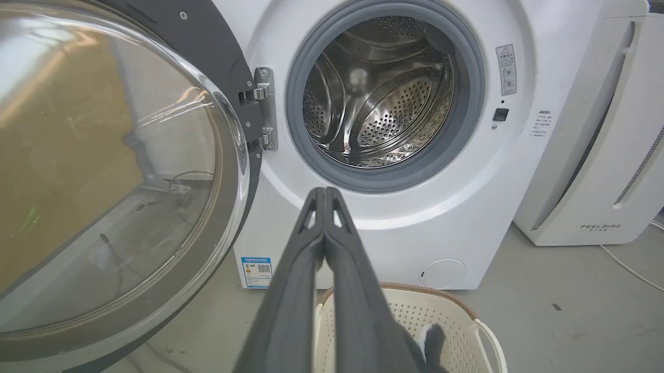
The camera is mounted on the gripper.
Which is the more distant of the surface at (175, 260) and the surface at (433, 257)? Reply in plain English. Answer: The surface at (433, 257) is farther.
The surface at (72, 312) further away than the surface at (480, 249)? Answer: No
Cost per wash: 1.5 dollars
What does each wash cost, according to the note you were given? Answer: 1.5 dollars
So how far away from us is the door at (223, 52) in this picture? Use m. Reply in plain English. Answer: Close to 0.308 meters.
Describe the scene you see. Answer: A white front-loading washing machine stands on a grey floor, with its metal drum visible and its round door swung out to the left. Below it is a light-coloured basket with a brown rim and something dark inside, partly hidden behind my gripper. A white appliance stands to the right of the machine.
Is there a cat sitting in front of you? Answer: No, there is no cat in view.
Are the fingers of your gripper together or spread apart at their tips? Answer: Together at the tips
